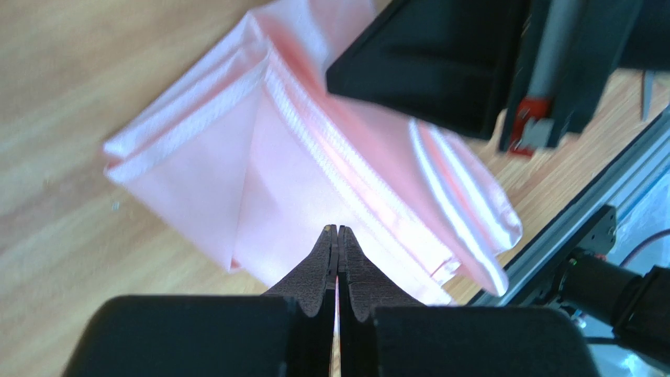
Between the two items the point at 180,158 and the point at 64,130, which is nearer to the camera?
the point at 64,130

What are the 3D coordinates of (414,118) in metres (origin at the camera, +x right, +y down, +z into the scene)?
(0.030, -0.029, 0.137)

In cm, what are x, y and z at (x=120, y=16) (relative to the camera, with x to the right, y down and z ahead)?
(-9.1, -7.3, 14.0)

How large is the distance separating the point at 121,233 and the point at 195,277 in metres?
0.044

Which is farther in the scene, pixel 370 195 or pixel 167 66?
pixel 370 195

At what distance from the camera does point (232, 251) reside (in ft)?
0.632

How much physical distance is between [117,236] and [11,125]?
0.197 feet

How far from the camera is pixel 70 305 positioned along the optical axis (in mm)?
160

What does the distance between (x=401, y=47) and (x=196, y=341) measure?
0.417 ft

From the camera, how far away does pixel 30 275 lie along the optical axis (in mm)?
149

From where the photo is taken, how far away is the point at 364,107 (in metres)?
0.198

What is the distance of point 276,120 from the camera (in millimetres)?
184

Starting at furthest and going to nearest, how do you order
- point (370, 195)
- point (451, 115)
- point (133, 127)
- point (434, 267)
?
1. point (434, 267)
2. point (370, 195)
3. point (133, 127)
4. point (451, 115)

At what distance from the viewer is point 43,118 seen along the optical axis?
0.136m

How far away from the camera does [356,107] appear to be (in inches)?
7.75

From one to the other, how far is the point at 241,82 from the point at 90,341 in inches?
6.21

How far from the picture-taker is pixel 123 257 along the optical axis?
16.5 cm

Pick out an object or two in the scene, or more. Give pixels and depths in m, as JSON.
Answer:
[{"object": "metal rail", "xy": [566, 220], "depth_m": 0.377}]
